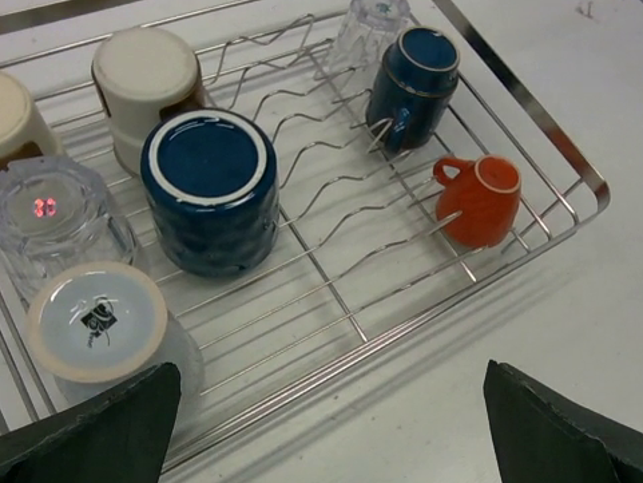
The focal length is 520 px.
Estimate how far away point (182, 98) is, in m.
0.34
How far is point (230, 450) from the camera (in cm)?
36.1
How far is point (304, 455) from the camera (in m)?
0.37
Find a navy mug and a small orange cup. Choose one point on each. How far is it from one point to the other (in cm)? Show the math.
Navy mug: pixel (417, 75), depth ≈ 39.3 cm
Small orange cup: pixel (483, 191), depth ≈ 39.0 cm
Gap across the image ≈ 10.1 cm
Depth gap = 39.3 - 39.0 = 0.3 cm
Distance = √(gap across the image² + depth gap²) = √(10.1² + 0.3²) = 10.1 cm
